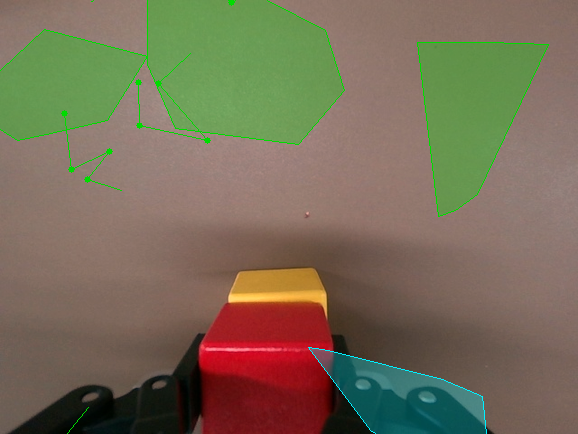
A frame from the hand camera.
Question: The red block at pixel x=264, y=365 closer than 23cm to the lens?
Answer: Yes.

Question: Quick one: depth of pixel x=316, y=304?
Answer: Depth: 16.7cm.

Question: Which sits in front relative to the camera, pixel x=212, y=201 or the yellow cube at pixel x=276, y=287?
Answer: The yellow cube at pixel x=276, y=287 is closest.

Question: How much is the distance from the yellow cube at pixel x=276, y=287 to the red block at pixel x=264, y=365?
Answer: Looks like 5.9cm.

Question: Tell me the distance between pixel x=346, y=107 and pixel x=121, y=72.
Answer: I get 13.1cm.

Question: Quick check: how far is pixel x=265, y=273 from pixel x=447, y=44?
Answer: Approximately 17.2cm.

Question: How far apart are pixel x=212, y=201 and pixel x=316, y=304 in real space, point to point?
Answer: About 9.0cm apart.

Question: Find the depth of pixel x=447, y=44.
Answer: Approximately 20.3cm.

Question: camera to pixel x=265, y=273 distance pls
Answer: It's roughly 20.9cm from the lens.

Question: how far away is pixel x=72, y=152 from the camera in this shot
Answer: I'd say 20.2cm.

